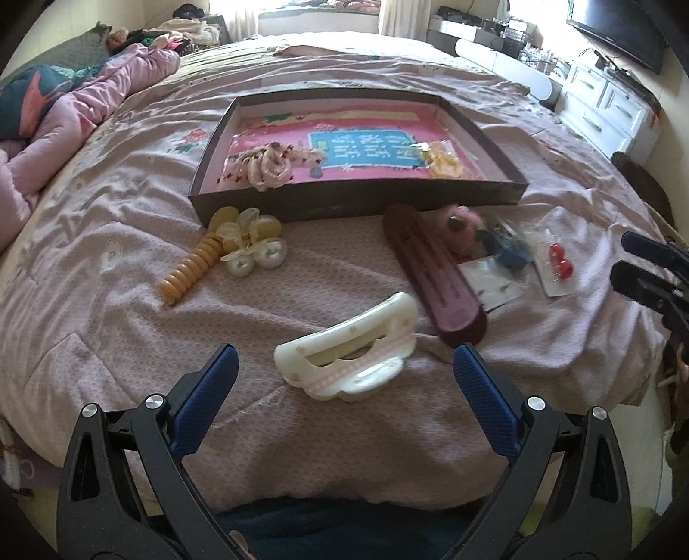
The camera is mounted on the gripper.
Distance (the maroon clip at x=434, y=276, the spot at pixel x=387, y=427):
9 cm
range to the maroon clip at x=434, y=276:
16 cm
more distant of the yellow packet at x=443, y=160 / the yellow comb clip at x=189, y=272:
The yellow packet
depth at the spot at pixel x=548, y=221:
22 cm
closest between the dark shallow box at x=357, y=202 and the frilly scrunchie at x=269, y=166:
The frilly scrunchie
